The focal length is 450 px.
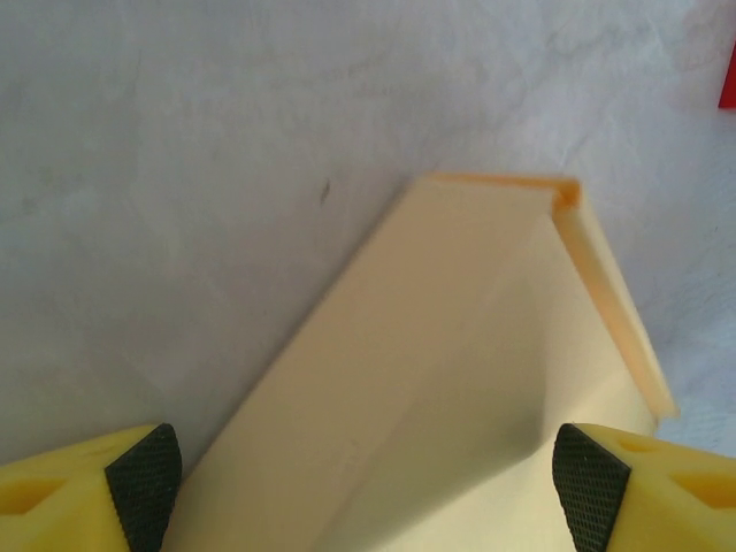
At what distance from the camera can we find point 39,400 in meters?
0.079

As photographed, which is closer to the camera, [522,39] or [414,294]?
[414,294]

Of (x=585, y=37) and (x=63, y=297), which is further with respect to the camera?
(x=585, y=37)

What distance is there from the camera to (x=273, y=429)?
0.091 metres

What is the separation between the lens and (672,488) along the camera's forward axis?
6.3 centimetres

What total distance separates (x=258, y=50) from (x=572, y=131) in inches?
4.08

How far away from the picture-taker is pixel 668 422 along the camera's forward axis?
258 millimetres

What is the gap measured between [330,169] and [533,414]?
0.071 m

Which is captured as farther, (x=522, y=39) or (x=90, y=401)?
(x=522, y=39)

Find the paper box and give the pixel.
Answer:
(460, 380)

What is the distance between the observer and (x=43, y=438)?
3.17 inches

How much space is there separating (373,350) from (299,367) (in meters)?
0.018

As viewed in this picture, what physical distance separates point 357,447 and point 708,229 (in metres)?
0.230

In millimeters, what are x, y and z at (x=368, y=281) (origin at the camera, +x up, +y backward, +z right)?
(-1, -100, 2)

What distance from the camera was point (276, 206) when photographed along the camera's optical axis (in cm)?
9.4

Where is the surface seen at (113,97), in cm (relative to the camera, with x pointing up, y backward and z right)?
(3.0, -7.3, -4.1)

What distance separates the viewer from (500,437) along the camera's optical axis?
94 mm

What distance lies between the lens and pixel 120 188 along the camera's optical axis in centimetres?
7.7
